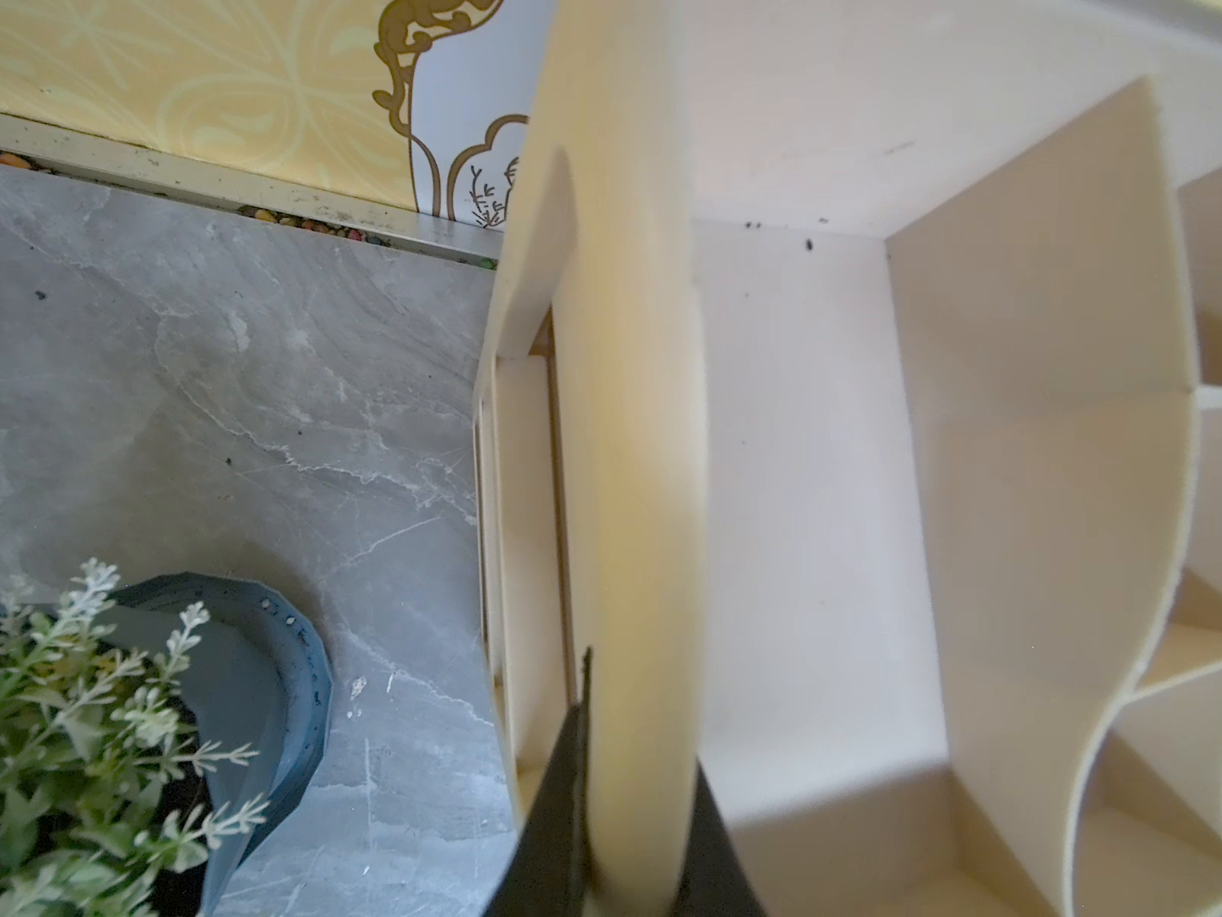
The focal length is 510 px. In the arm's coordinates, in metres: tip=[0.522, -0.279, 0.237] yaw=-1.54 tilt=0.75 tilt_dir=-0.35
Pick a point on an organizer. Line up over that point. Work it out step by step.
Organizer: pixel (816, 450)
Spot straight below the gripper: (488, 616)
Offset right in the picture ≈ 0.070 m
Offset up in the picture ≈ 0.059 m
Picture right, in the arm's axes = (cos(yaw), sin(yaw)) = (cos(-1.54), sin(-1.54)) = (0.031, -1.000)
Picture up, in the arm's axes = (-sin(yaw), cos(yaw)) = (1.000, 0.031)
Move = offset right × picture right + offset up × picture up = 0.070 × (0.031, -1.000) + 0.059 × (1.000, 0.031) = (0.061, -0.068) m
New position = tip + move = (0.522, -0.279) + (0.061, -0.068) = (0.583, -0.347) m
Distance to move = √(0.061² + (-0.068)²) = 0.091 m
Lined up before moving (within 0.02 m)? 0.091 ≥ 0.02, so no
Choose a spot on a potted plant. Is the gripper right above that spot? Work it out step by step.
Potted plant: pixel (53, 759)
Spot straight below the gripper: (488, 616)
Offset right in the picture ≈ -0.123 m
Offset up in the picture ≈ -0.016 m
Picture right, in the arm's axes = (cos(yaw), sin(yaw)) = (cos(-1.54), sin(-1.54)) = (0.031, -1.000)
Picture up, in the arm's axes = (-sin(yaw), cos(yaw)) = (1.000, 0.031)
Move = offset right × picture right + offset up × picture up = -0.123 × (0.031, -1.000) + (-0.016) × (1.000, 0.031) = (-0.020, 0.123) m
New position = tip + move = (0.522, -0.279) + (-0.020, 0.123) = (0.502, -0.156) m
Distance to move = √((-0.020)² + 0.123²) = 0.125 m
Lined up (within 0.02 m)? 0.125 ≥ 0.02, so no
